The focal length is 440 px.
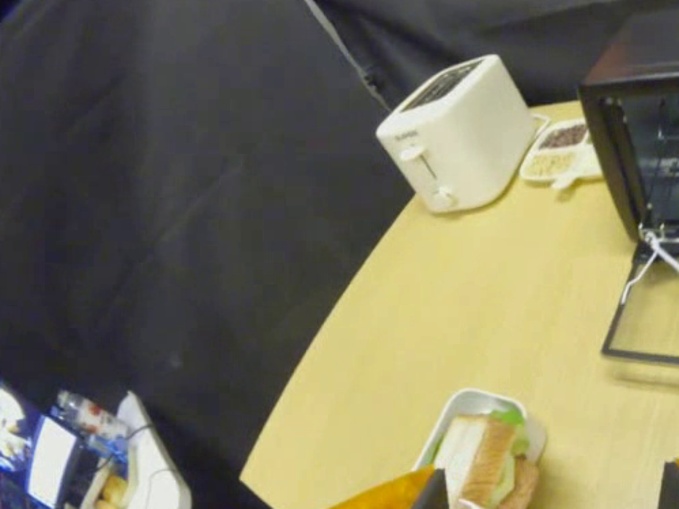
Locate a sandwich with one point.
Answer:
(487,493)

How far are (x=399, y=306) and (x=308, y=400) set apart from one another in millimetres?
172

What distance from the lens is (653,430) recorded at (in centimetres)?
21.1

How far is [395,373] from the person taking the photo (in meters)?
0.432

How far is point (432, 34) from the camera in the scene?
73.8 centimetres

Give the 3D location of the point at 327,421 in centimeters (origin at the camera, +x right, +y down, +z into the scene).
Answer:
(-2.7, 20.2, 45.6)

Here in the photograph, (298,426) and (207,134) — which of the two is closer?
(298,426)

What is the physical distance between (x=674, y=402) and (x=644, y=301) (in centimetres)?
10.8

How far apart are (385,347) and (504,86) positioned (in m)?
0.409

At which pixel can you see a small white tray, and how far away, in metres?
[478,403], 0.292 metres

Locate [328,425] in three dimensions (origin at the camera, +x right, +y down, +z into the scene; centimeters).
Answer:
(-2.6, 20.5, 44.9)

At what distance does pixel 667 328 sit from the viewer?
25.5 centimetres

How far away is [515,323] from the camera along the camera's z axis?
0.371 meters

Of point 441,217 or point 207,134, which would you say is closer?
point 441,217

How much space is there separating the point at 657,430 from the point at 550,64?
694 millimetres

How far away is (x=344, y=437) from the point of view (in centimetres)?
41.9

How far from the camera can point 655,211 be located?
0.983 feet

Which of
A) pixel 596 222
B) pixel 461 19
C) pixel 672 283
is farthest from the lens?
pixel 461 19

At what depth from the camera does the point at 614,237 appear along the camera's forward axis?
0.366m

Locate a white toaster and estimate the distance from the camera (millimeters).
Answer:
[457, 134], 461 millimeters
